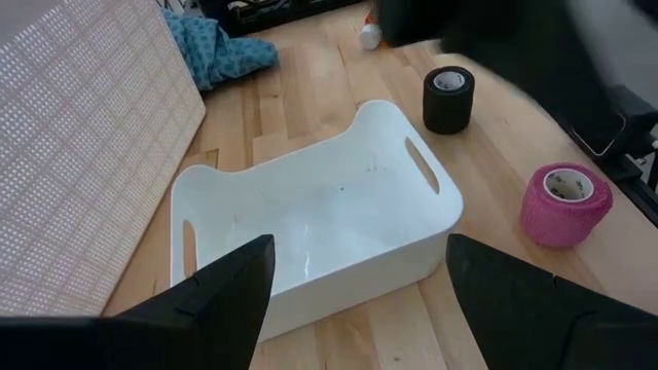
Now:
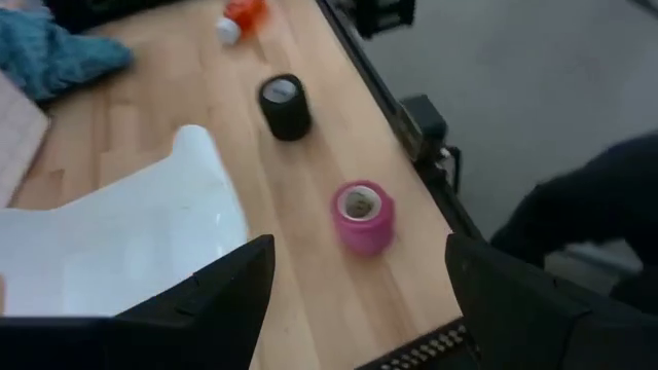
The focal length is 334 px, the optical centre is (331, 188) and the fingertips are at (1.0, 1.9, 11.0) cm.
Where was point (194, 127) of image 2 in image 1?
[380, 102]
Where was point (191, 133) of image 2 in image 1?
[375, 107]
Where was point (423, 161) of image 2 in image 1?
[612, 158]
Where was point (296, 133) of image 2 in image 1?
[455, 127]
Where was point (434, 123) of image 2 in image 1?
[646, 112]
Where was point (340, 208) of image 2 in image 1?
[546, 187]
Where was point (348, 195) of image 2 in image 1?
[549, 177]
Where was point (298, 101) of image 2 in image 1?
[468, 92]
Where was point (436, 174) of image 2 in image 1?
[631, 172]
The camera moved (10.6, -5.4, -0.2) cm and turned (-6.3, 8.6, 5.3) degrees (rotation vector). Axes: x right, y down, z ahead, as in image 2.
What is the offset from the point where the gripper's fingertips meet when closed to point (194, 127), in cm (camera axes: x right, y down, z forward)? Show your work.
Same point in image 1: (380, 102)
Lens distortion: small
Without the rotation = (380, 102) rotated by (6.3, -8.6, -5.3) degrees = (320, 61)
Shift in x = 320 - 194 = 126 px
Pixels from centre = 320 - 331 = -11 px
Depth = (focal length * move right - pixels from centre * move ahead) / shift = (334 * 10.6 - (-11) * (-0.2)) / 126 = (3540.4 - 2.2) / 126 = 3538.2 / 126 = 28.1 cm
Right of the camera = (x - centre x) * depth / focal length = (194 - 331) * 28.1 / 334 = -11.5 cm
Down from the camera = (y - centre y) * depth / focal length = (127 - 188) * 28.1 / 334 = -5.1 cm
Offset = (right, down, depth) - fingertips = (-11.5, -5.1, 28.1) - (1.0, 1.9, 11.0) = (-12.5, -7.0, 17.1) cm
Between the fingers? no
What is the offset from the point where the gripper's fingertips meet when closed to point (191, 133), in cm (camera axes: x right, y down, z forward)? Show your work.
Same point in image 1: (375, 107)
Lens distortion: small
Without the rotation = (375, 107) rotated by (6.3, -8.6, -5.3) degrees = (316, 66)
Shift in x = 316 - 191 = 125 px
Pixels from centre = 316 - 331 = -15 px
Depth = (focal length * move right - pixels from centre * move ahead) / shift = (334 * 10.6 - (-15) * (-0.2)) / 125 = (3540.4 - 3) / 125 = 3537.4 / 125 = 28.3 cm
Right of the camera = (x - centre x) * depth / focal length = (191 - 331) * 28.3 / 334 = -11.9 cm
Down from the camera = (y - centre y) * depth / focal length = (133 - 188) * 28.3 / 334 = -4.7 cm
Offset = (right, down, depth) - fingertips = (-11.9, -4.7, 28.3) - (1.0, 1.9, 11.0) = (-12.9, -6.6, 17.3) cm
Between the fingers? no
